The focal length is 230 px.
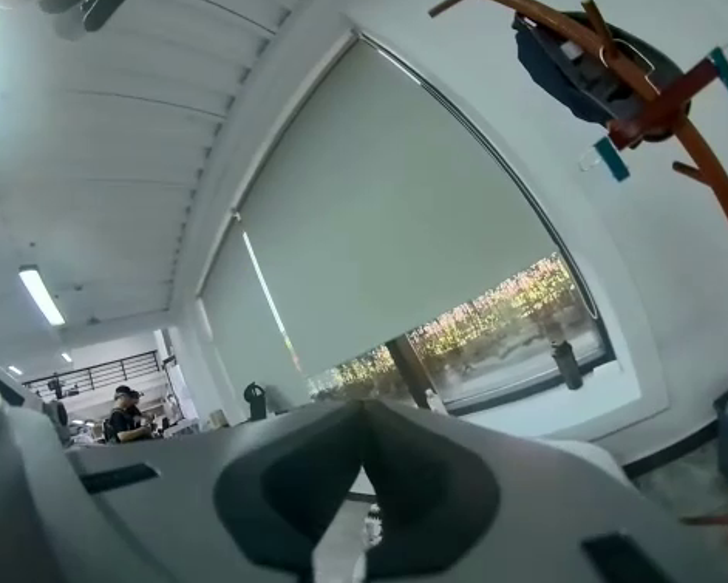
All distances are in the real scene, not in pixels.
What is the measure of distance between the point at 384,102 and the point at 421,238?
76.3 centimetres

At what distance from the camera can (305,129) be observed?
1368 millimetres

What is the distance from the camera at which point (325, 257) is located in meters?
1.372

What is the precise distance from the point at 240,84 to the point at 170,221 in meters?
1.599

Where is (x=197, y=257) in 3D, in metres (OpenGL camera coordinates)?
(-2.010, 0.408, -2.446)

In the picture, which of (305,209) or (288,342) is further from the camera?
(288,342)

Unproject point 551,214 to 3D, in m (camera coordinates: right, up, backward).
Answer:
(0.648, 0.266, -0.666)

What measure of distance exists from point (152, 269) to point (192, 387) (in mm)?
2107

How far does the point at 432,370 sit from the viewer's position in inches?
46.98

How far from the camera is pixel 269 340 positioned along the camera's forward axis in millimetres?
1867

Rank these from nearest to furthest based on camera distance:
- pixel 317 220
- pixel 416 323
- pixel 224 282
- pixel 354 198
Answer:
pixel 416 323, pixel 354 198, pixel 317 220, pixel 224 282

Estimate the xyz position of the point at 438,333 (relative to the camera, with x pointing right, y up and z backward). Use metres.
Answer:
(0.375, -0.212, -1.147)

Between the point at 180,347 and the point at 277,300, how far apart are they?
320.1cm

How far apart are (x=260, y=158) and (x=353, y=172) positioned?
97.1 centimetres

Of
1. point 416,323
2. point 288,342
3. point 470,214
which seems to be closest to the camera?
point 470,214

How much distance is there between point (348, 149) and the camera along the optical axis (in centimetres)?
118.7

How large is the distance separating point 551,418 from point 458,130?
1203 millimetres

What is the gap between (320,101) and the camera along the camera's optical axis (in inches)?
49.68

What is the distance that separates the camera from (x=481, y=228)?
858mm

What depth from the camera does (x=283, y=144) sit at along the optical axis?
4.966 ft

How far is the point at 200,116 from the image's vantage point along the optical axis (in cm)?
131.7

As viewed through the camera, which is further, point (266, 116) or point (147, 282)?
point (147, 282)
